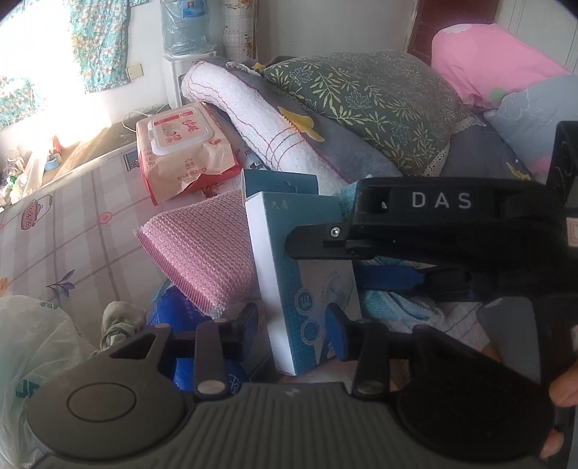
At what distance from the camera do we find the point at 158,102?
53.30 inches

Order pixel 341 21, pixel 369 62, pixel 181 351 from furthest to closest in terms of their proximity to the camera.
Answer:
1. pixel 341 21
2. pixel 369 62
3. pixel 181 351

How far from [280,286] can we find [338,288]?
41 millimetres

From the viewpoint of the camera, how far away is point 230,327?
0.330 ft

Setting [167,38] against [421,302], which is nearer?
[421,302]

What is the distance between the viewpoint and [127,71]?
107.8 centimetres

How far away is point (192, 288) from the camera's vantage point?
0.141 metres

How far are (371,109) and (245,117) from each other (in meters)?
0.156

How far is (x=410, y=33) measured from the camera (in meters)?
1.755

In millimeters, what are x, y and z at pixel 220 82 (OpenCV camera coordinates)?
(-98, -227, 316)

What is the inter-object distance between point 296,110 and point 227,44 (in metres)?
1.408

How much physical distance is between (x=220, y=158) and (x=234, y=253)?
0.575ft

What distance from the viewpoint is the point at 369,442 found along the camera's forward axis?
4.2cm

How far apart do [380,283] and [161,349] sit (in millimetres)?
137

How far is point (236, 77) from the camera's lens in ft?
0.987

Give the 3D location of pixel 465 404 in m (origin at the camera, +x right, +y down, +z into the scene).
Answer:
(0.042, 0.038, 0.046)

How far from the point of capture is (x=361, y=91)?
0.304 metres

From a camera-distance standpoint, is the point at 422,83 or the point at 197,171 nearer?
the point at 197,171

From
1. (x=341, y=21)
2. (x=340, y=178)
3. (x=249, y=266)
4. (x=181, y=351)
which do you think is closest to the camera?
(x=181, y=351)

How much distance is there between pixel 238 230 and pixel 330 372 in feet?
0.333

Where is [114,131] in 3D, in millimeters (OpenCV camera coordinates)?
(-1037, -671, 1227)

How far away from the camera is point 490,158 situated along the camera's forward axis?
1.303ft

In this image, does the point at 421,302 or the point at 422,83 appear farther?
the point at 422,83
